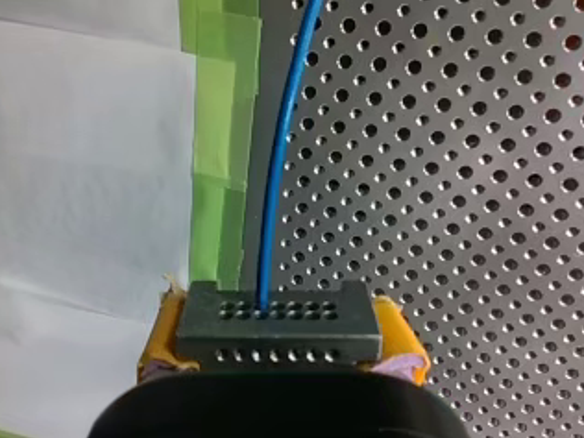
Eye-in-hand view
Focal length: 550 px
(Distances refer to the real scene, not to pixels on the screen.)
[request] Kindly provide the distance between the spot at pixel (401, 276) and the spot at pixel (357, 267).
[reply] Close to 1.2 in.
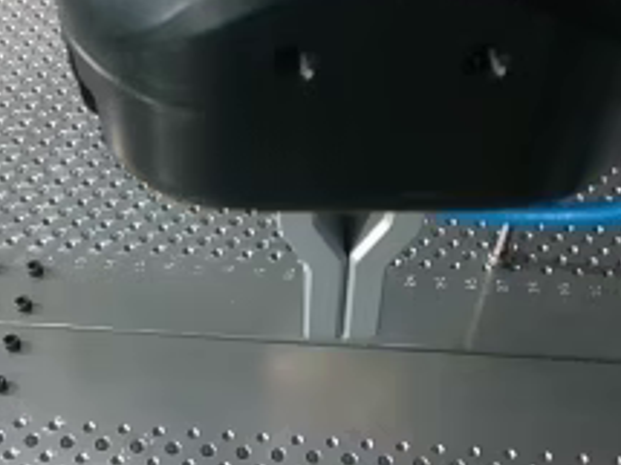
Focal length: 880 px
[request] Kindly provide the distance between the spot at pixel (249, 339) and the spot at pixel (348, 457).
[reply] Close to 3.9 in.
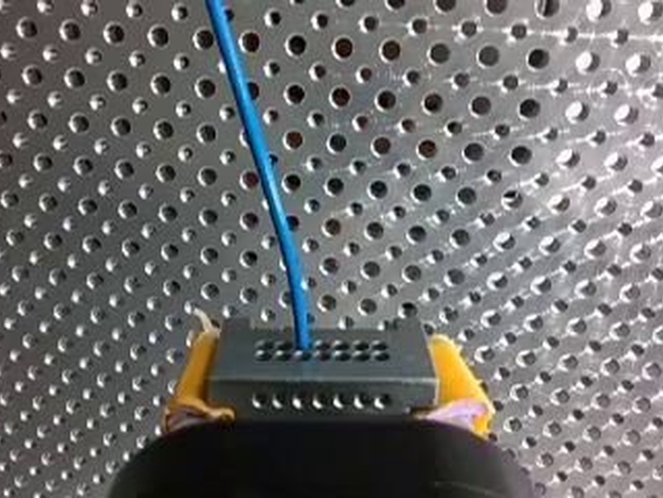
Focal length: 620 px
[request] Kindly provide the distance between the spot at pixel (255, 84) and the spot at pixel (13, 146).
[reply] Close to 4.8 in.
